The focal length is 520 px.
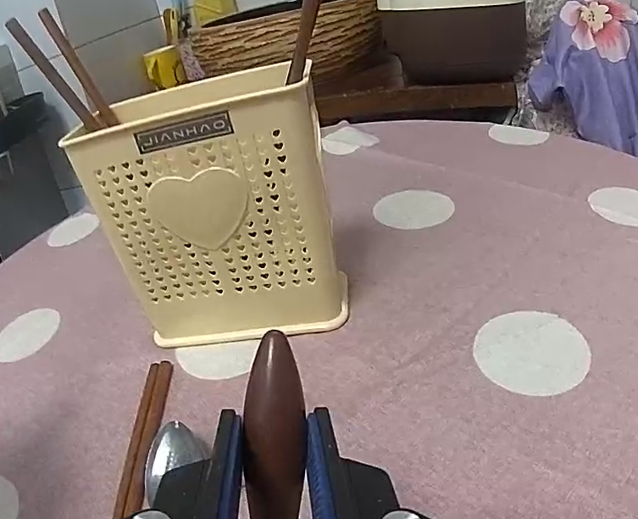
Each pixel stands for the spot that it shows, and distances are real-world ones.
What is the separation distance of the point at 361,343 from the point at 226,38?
688 millimetres

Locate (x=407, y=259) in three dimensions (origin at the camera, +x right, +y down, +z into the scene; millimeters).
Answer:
(64, -1, 379)

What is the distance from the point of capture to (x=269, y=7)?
41.86 inches

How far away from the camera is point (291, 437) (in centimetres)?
11.3

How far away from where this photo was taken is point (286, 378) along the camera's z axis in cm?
12.3

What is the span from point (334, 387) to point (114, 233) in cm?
15.6

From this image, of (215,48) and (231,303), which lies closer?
(231,303)

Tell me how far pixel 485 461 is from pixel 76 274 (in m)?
0.40

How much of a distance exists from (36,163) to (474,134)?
90.1cm

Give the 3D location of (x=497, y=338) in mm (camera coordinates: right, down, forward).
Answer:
(105, 45, 291)

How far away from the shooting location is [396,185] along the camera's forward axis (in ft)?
1.58

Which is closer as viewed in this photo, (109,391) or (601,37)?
(109,391)

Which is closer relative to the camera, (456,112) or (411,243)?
(411,243)

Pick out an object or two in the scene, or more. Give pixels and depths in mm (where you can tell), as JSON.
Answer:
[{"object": "holder", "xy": [208, 236], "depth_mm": 291}, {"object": "metal spoon", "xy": [171, 456]}]

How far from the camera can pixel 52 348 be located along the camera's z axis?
1.185 ft

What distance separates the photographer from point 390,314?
1.082 feet

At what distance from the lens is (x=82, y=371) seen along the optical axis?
0.33 m

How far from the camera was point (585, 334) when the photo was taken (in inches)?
10.99
